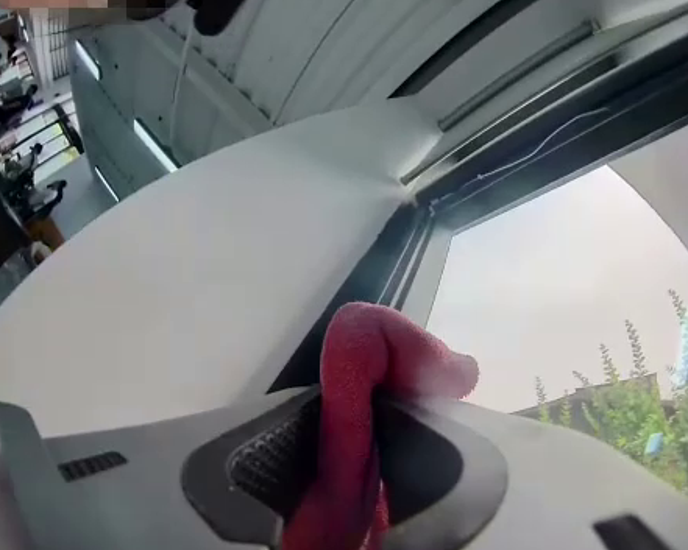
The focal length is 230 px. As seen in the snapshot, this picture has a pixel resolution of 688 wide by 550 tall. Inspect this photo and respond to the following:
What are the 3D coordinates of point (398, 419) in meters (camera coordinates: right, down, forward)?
(0.020, 0.054, 0.078)

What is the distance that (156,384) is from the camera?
0.161m

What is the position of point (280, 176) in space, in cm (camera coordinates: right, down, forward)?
(-8.8, -13.6, 30.6)

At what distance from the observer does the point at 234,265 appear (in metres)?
0.236

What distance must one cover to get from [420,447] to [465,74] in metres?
1.182

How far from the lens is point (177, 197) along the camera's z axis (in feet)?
0.706

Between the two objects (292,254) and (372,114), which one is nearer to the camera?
(292,254)

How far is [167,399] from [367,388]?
0.609 ft

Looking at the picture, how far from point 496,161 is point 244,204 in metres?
0.384

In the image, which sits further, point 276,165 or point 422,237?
point 422,237

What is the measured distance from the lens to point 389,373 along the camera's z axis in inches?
3.77

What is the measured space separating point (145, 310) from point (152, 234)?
0.074 metres

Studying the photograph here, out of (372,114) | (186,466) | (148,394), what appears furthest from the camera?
(372,114)

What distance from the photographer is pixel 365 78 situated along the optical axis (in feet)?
3.992

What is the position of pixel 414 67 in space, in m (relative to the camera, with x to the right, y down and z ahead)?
(0.341, -1.027, 0.915)

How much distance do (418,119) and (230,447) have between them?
991mm

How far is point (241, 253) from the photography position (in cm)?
24.4

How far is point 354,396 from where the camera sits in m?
0.092

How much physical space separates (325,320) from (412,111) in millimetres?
865

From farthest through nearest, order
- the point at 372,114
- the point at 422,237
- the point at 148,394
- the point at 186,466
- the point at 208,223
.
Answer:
the point at 372,114, the point at 422,237, the point at 208,223, the point at 148,394, the point at 186,466

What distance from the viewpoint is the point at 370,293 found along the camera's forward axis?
296 millimetres

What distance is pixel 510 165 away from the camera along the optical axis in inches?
11.81

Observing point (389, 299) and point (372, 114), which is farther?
point (372, 114)
